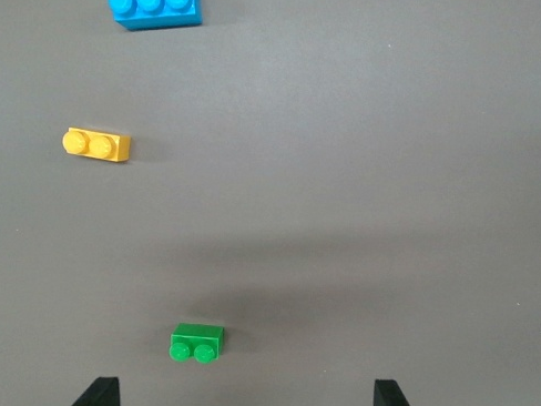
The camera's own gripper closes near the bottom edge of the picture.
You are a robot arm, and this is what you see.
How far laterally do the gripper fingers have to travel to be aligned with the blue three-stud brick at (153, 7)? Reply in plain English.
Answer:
Should be 12.5cm left.
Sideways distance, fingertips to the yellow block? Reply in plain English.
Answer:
That's 20.0cm left.
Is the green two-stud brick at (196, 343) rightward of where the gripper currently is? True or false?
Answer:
false
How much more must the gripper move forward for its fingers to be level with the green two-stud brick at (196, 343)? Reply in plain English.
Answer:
Estimated 38.0cm.
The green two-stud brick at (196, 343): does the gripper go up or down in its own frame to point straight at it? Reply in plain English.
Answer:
Move down.
